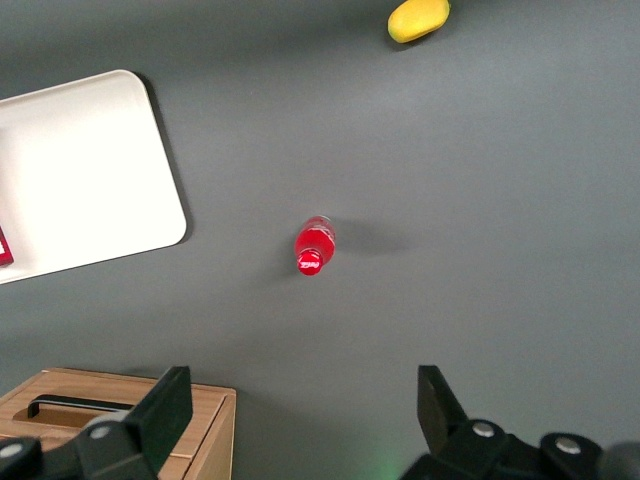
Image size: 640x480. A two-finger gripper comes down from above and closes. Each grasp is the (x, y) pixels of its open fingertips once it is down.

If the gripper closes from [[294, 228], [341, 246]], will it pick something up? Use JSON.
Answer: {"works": false, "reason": "slips"}

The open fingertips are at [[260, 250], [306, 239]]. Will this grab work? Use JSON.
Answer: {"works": false, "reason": "slips"}

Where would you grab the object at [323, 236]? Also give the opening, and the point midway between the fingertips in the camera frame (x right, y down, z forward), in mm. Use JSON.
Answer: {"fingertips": [[289, 243], [336, 260]], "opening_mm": 59, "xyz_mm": [-13, 13, 451]}

